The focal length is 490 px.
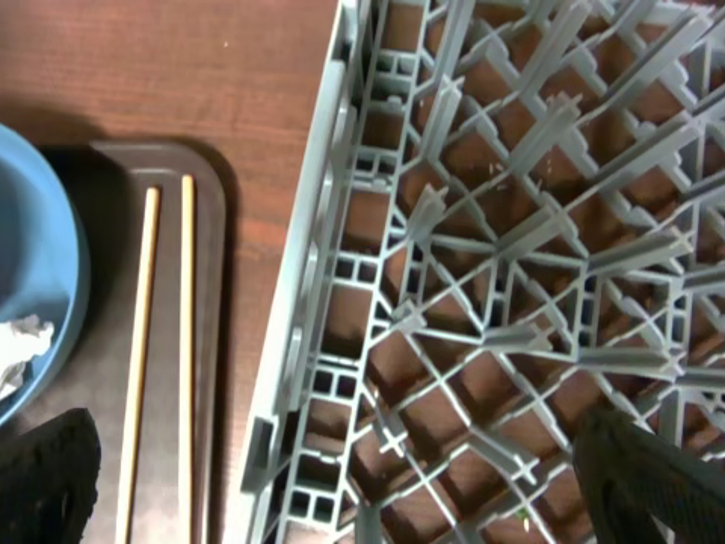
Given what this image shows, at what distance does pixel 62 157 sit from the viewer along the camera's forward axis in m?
0.308

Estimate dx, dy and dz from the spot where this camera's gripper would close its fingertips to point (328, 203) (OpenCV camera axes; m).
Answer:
(-0.010, -0.068, 0.147)

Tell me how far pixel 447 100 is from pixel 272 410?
0.524 ft

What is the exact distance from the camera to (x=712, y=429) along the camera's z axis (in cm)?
28.4

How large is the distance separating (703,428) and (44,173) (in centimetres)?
39.8

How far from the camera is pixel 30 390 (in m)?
0.240

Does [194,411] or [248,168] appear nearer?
[194,411]

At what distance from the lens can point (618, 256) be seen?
10.30 inches

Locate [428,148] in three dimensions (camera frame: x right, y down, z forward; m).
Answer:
(0.037, -0.071, 0.285)

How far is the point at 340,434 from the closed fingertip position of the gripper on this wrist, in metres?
0.199

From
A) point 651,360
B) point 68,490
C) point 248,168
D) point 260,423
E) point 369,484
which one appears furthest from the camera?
point 248,168

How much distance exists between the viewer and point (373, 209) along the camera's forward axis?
0.308 metres

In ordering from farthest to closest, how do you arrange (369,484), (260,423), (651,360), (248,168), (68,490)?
(248,168)
(369,484)
(651,360)
(260,423)
(68,490)

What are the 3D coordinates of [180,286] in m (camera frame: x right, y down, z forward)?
(-0.113, 0.009, 0.297)

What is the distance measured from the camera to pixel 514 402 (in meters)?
0.290

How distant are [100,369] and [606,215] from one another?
12.73 inches

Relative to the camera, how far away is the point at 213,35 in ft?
1.088

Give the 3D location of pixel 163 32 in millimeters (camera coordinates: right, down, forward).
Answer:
(-140, -168, 332)

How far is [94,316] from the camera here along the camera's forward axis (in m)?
0.295

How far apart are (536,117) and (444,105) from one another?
0.352 feet

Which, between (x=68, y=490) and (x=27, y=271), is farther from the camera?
(x=27, y=271)

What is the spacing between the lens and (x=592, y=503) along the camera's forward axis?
0.307ft

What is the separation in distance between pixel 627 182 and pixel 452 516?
0.687 ft

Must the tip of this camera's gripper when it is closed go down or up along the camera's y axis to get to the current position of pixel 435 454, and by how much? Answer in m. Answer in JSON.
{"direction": "down", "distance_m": 0.070}

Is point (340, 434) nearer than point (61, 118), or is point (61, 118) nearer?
point (340, 434)

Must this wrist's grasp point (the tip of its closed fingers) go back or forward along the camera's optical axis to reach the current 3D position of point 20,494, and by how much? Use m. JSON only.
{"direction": "back", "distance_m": 0.026}

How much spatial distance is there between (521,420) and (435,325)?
0.072 metres
